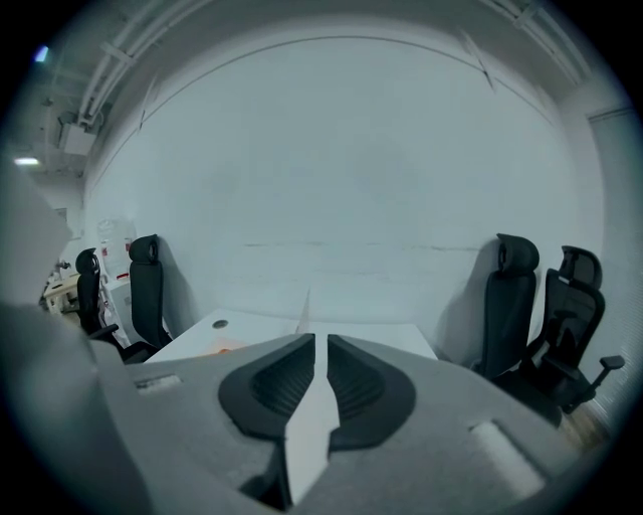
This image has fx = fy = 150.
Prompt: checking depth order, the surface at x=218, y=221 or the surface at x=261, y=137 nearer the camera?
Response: surface at x=261, y=137

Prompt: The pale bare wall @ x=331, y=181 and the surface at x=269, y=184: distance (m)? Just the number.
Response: 0.237

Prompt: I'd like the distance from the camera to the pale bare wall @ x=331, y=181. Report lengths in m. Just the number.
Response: 0.513

